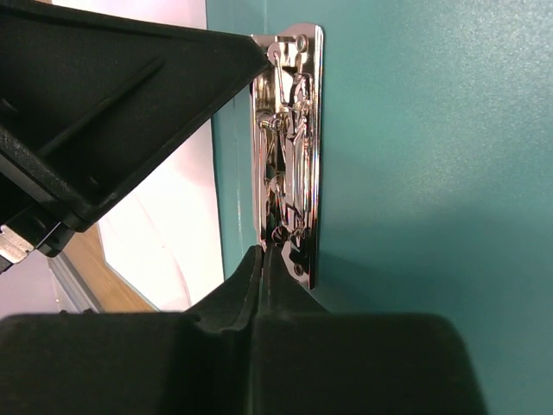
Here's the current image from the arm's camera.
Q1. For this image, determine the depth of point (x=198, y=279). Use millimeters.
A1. 223

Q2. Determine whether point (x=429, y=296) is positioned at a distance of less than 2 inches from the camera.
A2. No

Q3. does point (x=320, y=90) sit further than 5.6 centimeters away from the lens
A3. Yes

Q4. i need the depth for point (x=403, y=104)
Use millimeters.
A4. 101

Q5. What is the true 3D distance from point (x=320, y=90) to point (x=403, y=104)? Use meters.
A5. 0.030

